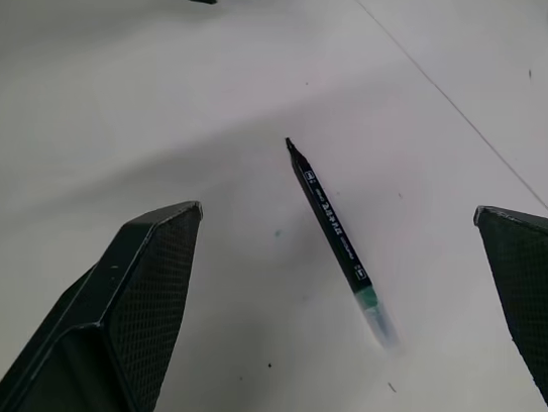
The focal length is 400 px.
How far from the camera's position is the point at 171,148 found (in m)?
0.236

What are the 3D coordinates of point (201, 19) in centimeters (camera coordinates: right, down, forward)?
(-5.5, -14.1, 29.7)

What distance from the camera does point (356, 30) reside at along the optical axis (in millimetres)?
352

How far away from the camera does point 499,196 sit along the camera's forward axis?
306 mm

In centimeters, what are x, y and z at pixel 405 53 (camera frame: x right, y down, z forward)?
(12.1, -14.1, 35.9)

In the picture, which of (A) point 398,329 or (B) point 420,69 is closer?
(A) point 398,329

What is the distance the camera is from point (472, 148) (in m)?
0.325

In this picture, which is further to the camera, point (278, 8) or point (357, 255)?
point (278, 8)

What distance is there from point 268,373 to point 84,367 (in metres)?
0.142

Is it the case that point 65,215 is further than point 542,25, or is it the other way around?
point 542,25

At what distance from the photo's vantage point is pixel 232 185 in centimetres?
23.8

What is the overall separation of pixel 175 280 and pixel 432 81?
13.20 inches

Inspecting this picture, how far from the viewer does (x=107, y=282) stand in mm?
64

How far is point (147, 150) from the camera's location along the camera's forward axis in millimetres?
230

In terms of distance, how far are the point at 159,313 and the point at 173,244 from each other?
15 mm

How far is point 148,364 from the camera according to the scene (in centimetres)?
7.1

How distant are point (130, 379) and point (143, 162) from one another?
17.7 centimetres

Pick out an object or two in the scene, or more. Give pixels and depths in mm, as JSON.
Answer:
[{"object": "thin dark marker", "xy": [331, 228], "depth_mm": 237}]
